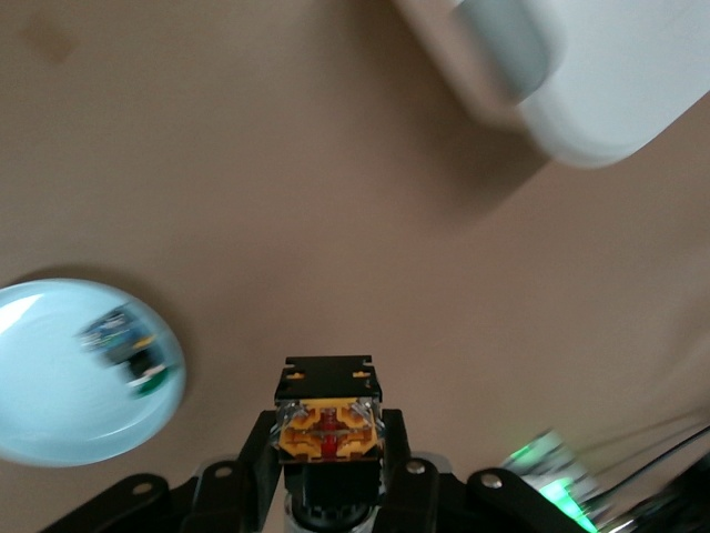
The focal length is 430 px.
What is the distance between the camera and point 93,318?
0.383 meters

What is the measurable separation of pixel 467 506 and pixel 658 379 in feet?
1.944

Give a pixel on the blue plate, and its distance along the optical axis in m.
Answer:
(78,372), 0.396 m

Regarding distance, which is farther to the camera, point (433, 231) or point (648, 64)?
point (433, 231)

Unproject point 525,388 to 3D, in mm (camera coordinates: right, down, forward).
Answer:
(202, 141, 518)

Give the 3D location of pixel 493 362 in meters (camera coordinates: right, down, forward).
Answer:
(0.155, 0.105, 0.495)

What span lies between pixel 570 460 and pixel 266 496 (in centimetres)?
57.4

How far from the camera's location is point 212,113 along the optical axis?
0.353m

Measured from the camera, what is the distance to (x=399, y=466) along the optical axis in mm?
116

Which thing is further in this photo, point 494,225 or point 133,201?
point 494,225

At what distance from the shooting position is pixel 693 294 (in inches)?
20.80

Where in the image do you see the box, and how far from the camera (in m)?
(588, 67), 0.248 m

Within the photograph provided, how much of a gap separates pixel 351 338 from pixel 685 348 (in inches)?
17.62

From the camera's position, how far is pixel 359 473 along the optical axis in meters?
0.134

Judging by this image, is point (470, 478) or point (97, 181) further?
point (97, 181)

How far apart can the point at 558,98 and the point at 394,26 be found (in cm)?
17.6

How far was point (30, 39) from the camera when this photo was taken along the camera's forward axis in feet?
1.025

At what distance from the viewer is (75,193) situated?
0.350 meters

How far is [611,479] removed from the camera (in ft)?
1.995
